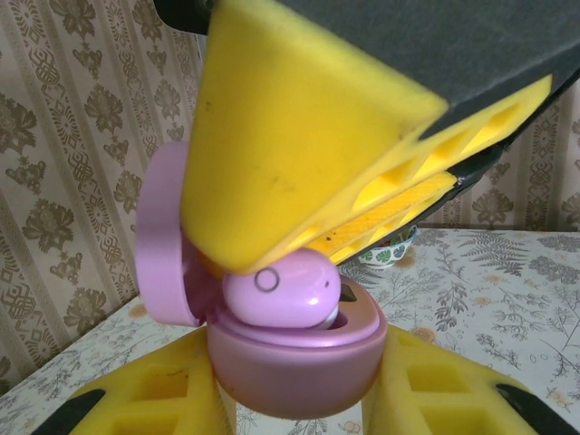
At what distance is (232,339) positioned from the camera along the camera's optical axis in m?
0.06

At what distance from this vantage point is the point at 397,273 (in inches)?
20.95

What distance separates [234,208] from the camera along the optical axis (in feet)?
0.16

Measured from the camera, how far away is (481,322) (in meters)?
0.41

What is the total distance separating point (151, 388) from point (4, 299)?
484mm

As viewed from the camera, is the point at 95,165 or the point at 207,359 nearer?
the point at 207,359

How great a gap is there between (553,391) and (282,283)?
1.227 feet

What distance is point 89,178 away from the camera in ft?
1.71

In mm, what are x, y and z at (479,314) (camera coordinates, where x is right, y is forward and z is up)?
(224, 421, -115)

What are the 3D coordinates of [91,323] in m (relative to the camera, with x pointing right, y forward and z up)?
(-0.303, 0.524, -0.157)

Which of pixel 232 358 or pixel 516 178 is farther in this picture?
pixel 516 178

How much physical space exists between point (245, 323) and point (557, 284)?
525 mm

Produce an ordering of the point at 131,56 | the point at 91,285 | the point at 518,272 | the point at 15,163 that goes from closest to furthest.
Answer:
the point at 15,163, the point at 518,272, the point at 91,285, the point at 131,56

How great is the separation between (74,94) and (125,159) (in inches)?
4.63

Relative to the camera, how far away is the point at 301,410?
64mm

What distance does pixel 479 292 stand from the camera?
1.511 feet

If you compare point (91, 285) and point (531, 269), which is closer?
point (531, 269)

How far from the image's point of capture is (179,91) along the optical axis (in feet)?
2.26

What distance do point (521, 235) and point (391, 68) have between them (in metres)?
0.66

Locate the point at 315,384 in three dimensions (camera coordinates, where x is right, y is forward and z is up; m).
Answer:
(0.004, 0.061, -0.029)

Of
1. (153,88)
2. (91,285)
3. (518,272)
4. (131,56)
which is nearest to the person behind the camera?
(518,272)

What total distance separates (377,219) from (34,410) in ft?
1.55

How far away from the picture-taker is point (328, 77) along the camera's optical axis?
0.04 metres
